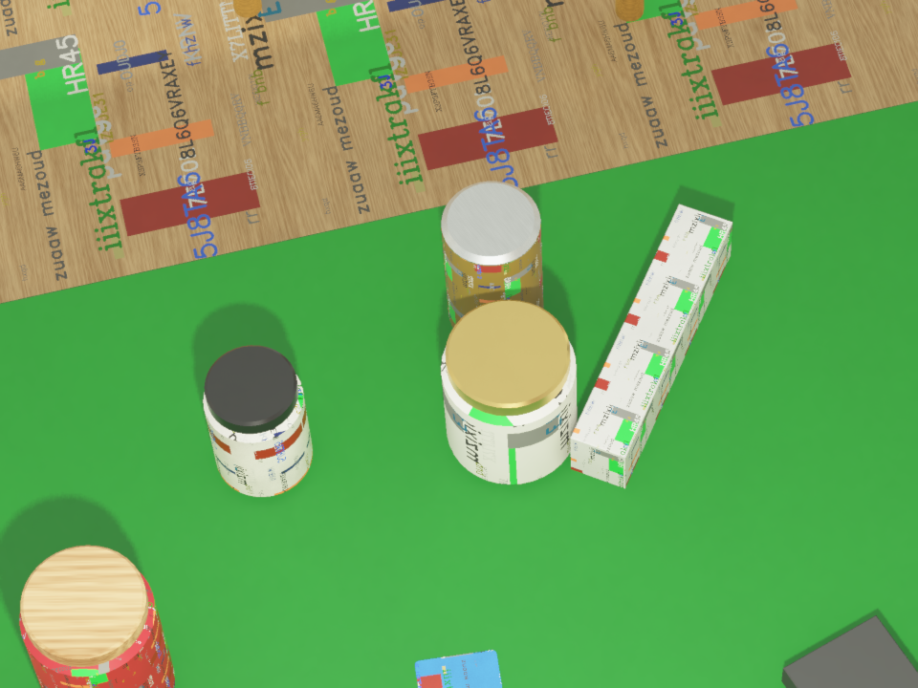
The distance separating the can at (491, 247) and the jar at (94, 623) is roughly 0.37 m.
In camera coordinates, the jar at (94, 623) has a depth of 1.96 m.
The camera sees the can at (491, 247) at a depth of 2.09 m.
A string stretched from the point at (389, 608) to the point at (116, 676) would measure 0.21 m.
